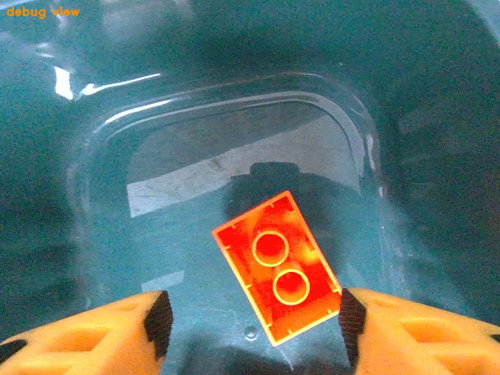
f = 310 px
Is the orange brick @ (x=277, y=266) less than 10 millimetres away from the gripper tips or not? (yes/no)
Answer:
no
